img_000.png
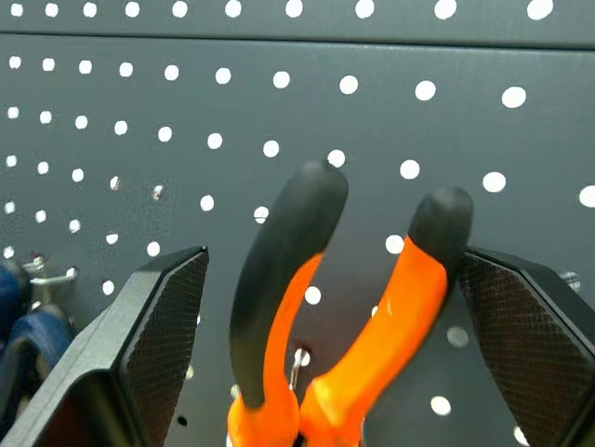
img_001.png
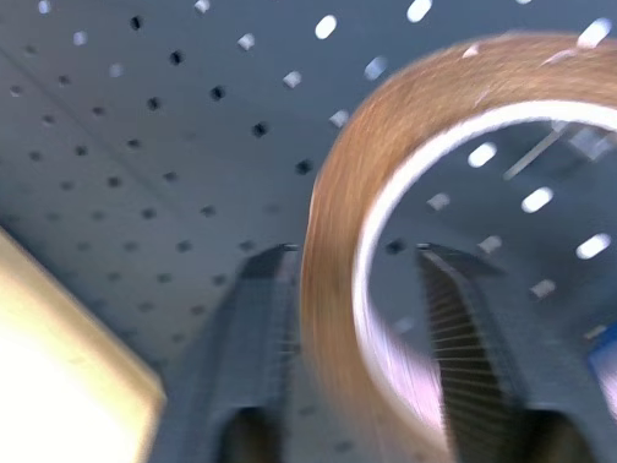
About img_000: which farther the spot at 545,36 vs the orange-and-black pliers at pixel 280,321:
the spot at 545,36
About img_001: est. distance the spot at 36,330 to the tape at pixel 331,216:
214 millimetres
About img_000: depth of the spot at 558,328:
63 millimetres
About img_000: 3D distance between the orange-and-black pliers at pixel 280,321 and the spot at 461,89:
88 millimetres
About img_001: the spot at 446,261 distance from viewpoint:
88 millimetres
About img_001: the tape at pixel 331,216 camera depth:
112 millimetres
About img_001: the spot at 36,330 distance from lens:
255 millimetres
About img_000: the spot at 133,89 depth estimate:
148 millimetres
